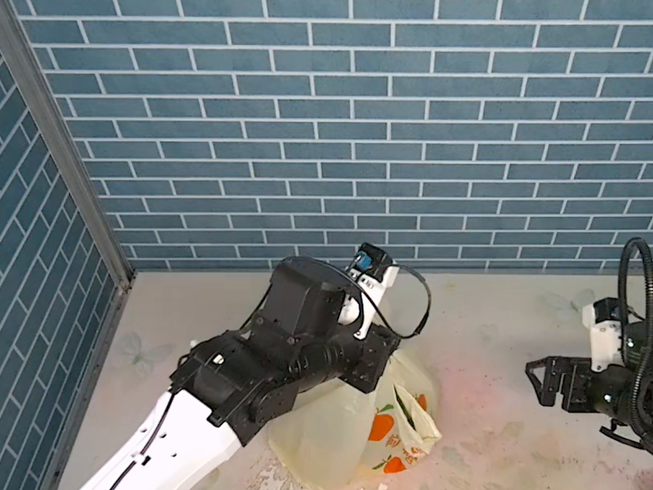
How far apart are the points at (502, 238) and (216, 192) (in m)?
0.568
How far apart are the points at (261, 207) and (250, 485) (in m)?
0.526
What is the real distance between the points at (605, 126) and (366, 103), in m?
0.408
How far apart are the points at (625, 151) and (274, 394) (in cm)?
84.9
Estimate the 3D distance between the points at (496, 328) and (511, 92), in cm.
42.0
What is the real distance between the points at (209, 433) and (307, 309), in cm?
13.2
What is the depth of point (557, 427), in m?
1.019
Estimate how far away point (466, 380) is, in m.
1.067
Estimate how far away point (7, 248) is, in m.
0.894
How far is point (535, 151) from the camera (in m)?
1.051
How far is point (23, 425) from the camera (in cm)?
93.6
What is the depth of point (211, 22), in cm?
88.1
